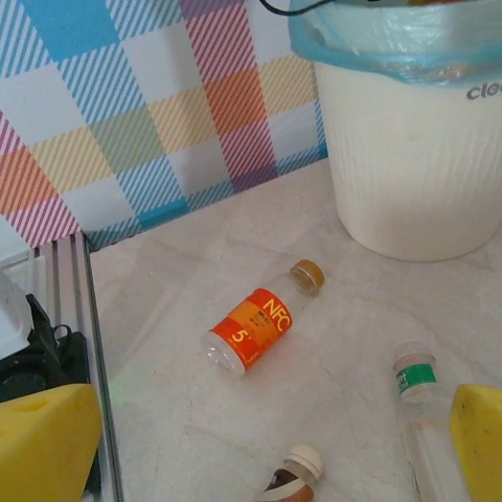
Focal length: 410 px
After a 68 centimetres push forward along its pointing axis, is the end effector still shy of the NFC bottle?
No

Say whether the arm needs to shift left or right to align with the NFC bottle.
Left

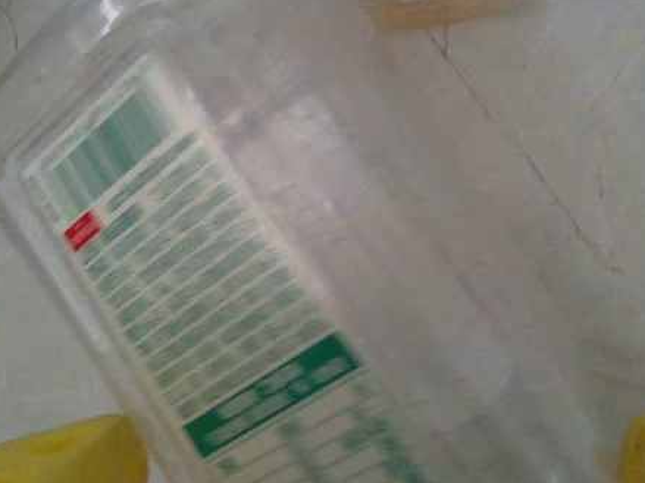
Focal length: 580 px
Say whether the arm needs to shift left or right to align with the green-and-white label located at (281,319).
Left

